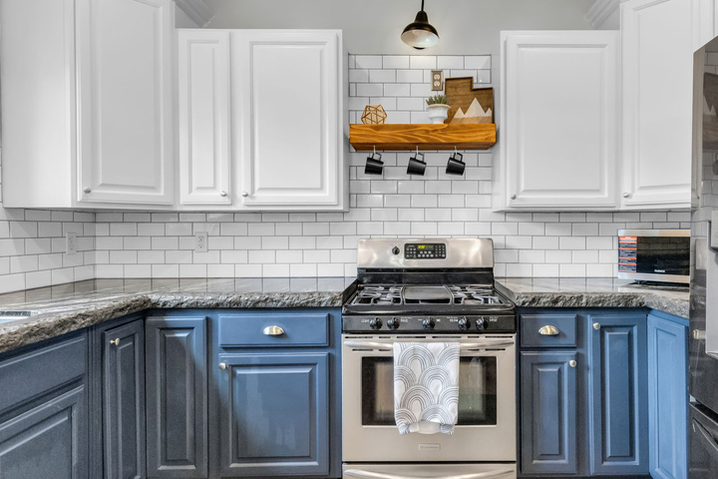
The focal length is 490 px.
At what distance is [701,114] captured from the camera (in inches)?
45.8

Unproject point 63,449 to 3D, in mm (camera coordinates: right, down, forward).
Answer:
(-969, 696, 1757)

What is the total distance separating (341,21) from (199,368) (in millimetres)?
2004

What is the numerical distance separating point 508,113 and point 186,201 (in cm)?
169

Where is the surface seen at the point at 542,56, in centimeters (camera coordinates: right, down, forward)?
(93, -92, 241)

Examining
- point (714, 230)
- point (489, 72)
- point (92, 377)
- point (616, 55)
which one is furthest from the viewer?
point (489, 72)

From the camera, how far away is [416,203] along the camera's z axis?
9.24 feet

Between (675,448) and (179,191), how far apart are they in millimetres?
2528

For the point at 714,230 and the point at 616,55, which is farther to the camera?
the point at 616,55

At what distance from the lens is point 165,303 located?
2.21 meters

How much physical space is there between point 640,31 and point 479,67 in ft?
2.78

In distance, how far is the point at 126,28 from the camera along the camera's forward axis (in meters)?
2.44

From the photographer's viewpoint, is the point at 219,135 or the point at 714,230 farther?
the point at 219,135

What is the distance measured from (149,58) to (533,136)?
75.4 inches

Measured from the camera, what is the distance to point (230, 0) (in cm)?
291

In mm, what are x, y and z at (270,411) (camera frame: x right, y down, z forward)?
(-373, 745, 2200)

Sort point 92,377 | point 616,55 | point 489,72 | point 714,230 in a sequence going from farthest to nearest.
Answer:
1. point 489,72
2. point 616,55
3. point 92,377
4. point 714,230

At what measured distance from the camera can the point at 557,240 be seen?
2.75 meters

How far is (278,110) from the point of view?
8.35 feet

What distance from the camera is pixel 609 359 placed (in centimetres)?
205

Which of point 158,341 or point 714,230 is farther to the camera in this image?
point 158,341

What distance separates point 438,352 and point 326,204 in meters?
0.98

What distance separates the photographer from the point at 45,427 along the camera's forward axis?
1.68 m
